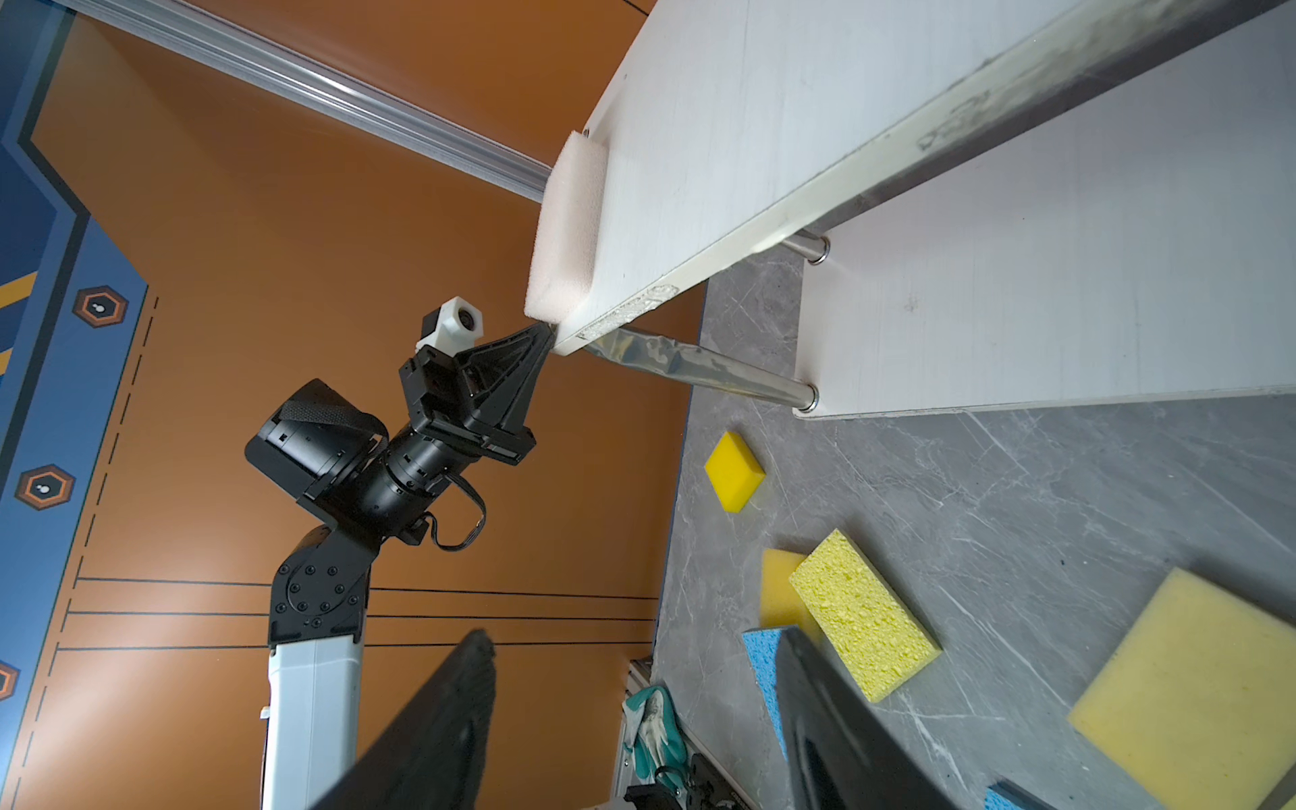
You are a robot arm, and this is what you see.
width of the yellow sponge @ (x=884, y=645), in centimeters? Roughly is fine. My estimate is 7 cm.
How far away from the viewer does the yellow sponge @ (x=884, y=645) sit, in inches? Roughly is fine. Close to 16 in.
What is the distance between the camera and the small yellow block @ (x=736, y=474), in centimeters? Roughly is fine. Around 62 cm.
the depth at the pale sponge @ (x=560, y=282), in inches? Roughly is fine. Estimated at 12 in.
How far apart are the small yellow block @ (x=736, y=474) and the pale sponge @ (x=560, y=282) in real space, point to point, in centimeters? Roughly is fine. My estimate is 41 cm.
